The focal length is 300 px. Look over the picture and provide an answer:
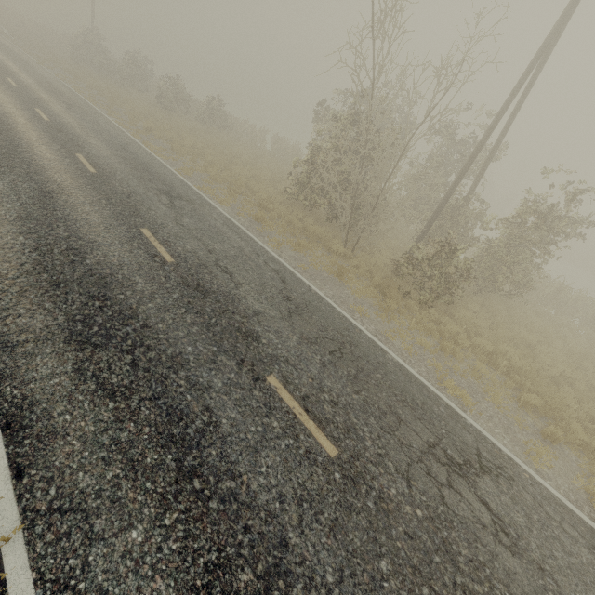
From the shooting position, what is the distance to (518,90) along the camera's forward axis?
10703 millimetres

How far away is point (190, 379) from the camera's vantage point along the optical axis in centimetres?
500

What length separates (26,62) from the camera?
21859 mm

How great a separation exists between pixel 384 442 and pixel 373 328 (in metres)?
3.92

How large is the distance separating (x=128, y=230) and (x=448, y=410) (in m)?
9.24

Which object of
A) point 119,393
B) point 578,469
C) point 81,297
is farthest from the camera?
point 578,469

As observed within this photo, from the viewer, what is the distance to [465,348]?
32.5 ft

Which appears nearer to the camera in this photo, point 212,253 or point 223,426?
point 223,426

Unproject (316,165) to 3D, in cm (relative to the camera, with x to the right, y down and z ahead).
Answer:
(91, -628, 1421)

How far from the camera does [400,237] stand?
58.2 ft

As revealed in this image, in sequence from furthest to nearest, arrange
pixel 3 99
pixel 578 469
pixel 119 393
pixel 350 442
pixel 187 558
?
1. pixel 3 99
2. pixel 578 469
3. pixel 350 442
4. pixel 119 393
5. pixel 187 558

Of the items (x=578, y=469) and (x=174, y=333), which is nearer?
(x=174, y=333)

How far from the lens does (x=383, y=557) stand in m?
3.85

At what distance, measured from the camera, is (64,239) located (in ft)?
22.7

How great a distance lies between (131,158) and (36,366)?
11519 millimetres

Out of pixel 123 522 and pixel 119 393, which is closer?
pixel 123 522

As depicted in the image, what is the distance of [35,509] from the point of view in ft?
10.5

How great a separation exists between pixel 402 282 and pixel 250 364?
8.21 metres

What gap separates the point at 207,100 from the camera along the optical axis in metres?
25.9

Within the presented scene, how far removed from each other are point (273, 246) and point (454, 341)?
6915 mm

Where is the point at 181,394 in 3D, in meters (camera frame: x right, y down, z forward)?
(-1.85, 1.55, 4.74)

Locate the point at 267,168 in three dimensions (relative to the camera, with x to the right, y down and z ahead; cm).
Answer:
(-200, -851, 1967)
